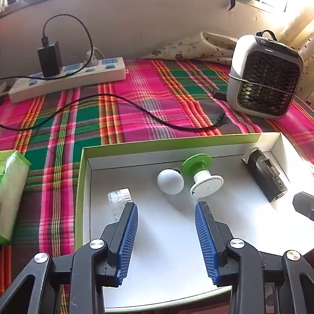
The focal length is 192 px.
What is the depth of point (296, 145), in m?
0.262
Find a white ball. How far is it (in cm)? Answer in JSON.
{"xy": [170, 182], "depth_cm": 17.7}
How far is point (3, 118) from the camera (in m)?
0.260
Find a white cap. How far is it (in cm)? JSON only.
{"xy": [127, 194], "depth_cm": 15.7}
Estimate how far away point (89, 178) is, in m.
0.184
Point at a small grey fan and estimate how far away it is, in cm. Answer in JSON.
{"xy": [265, 78], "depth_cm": 24.1}
